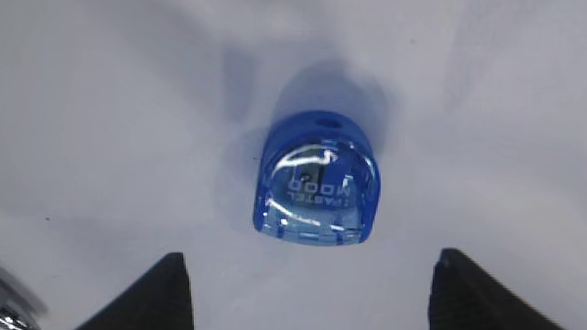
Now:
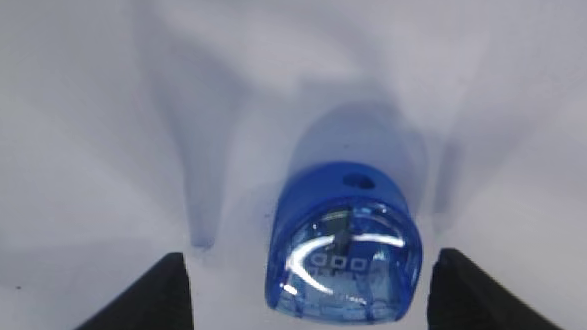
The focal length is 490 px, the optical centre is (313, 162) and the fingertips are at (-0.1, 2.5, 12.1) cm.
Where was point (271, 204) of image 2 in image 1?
[257, 147]
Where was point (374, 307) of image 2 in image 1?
[344, 233]
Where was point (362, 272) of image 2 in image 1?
[330, 196]
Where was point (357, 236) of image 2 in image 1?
[326, 166]
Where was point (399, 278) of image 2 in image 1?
[362, 203]
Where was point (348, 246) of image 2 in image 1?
[319, 175]
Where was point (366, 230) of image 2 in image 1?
[334, 161]
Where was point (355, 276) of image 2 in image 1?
[324, 199]
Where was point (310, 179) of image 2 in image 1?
[289, 124]
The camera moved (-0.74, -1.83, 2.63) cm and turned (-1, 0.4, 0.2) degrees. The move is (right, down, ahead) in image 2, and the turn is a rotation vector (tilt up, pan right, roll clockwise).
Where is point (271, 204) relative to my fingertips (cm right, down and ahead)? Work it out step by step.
Match in image 1: (257, 147)
Lens distortion: small
Corrected for the turn = (257, 147) rotated by (1, -0.4, -0.2) degrees = (253, 139)
Shift in y = 139 − 204 = -65 px
Pixels from centre = 139 − 162 = -23 px
Depth = (focal length × move down − pixels from centre × move ahead) / shift = (490 × (-1.83) − (-23) × 2.63) / (-65) = (-896.7 − (-60.49)) / (-65) = -836.21 / (-65) = 12.9 cm
Right of the camera = (x − centre x) × depth / focal length = (271 − 313) × 12.9 / 490 = -1.1 cm
Down from the camera = (y − centre y) × depth / focal length = (204 − 162) × 12.9 / 490 = 1.1 cm
Offset = (right, down, depth) − fingertips = (-1.1, 1.1, 12.9) − (-0.1, 2.5, 12.1) = (-1.0, -1.4, 0.8) cm
Between the fingers? maybe
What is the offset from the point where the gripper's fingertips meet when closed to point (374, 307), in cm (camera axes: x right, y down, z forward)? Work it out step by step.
Match in image 1: (344, 233)
Lens distortion: small
Corrected for the turn = (344, 233) rotated by (1, -0.4, -0.2) degrees = (341, 224)
Shift in y = 224 − 307 = -83 px
Pixels from centre = 224 − 162 = 62 px
Depth = (focal length × move down − pixels from centre × move ahead) / shift = (490 × (-1.83) − 62 × 2.63) / (-83) = (-896.7 − 163.06) / (-83) = -1059.76 / (-83) = 12.8 cm
Right of the camera = (x − centre x) × depth / focal length = (374 − 313) × 12.8 / 490 = 1.6 cm
Down from the camera = (y − centre y) × depth / focal length = (307 − 162) × 12.8 / 490 = 3.8 cm
Offset = (right, down, depth) − fingertips = (1.6, 3.8, 12.8) − (-0.1, 2.5, 12.1) = (1.7, 1.3, 0.7) cm
Between the fingers? maybe
